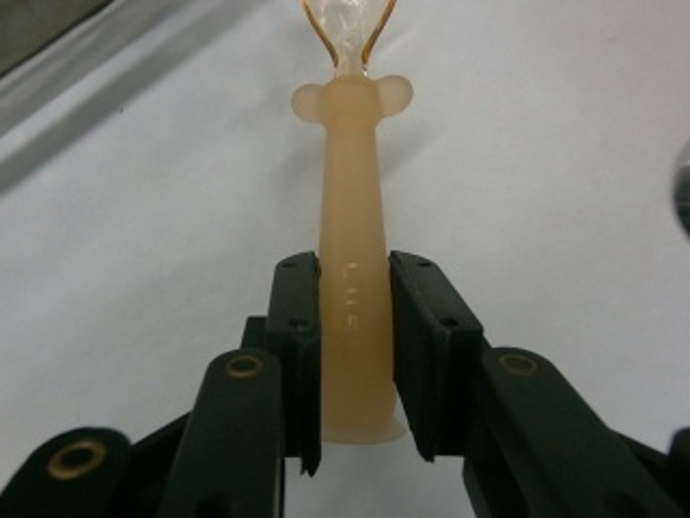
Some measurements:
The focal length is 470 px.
Input: i need the depth for the point at [197, 279]
Measure in cm.
Output: 12.2 centimetres
Input: Tell me if the point at [201, 91] is beyond 10 centimetres from the camera.
Output: yes
Input: Find the distance between the point at [615, 199] and the camera. Measure in cm.
Output: 14.0 centimetres
Input: Is the camera more than 30 centimetres away from the point at [363, 493]?
Output: no
Input: Length of the straight line joining the point at [16, 182] and the point at [197, 279] in cm?
Output: 5.5 centimetres
Input: From the camera's point of view, is the point at [16, 182] more than 29 centimetres away?
Output: no
Input: what is distance of the point at [238, 24] to the camera
Measure in cm.
Output: 13.1 centimetres
Input: How far away does the point at [462, 324] sit from the point where this was shot in cm?
Output: 7.2 centimetres
